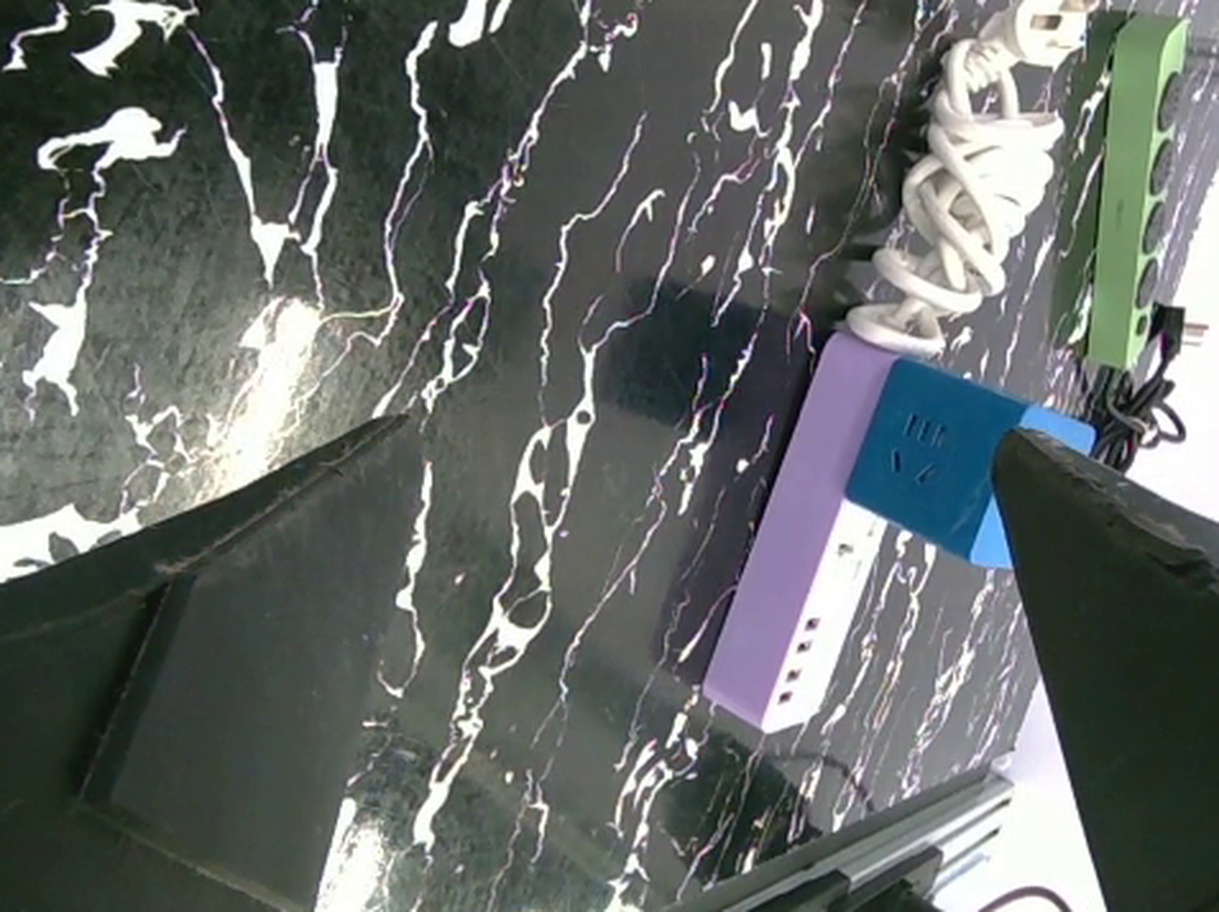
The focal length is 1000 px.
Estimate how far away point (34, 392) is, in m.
0.17
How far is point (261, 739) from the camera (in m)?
0.10
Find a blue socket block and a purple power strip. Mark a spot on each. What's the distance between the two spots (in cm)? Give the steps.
Blue socket block: pixel (936, 427), depth ≈ 36.2 cm
Purple power strip: pixel (816, 542), depth ≈ 38.9 cm
Difference in the image plane ≈ 6.3 cm
Depth difference = 38.9 - 36.2 = 2.7 cm
Straight-line distance = √(difference in the image plane² + depth difference²) = √(6.3² + 2.7²) = 6.9 cm
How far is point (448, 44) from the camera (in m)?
0.22
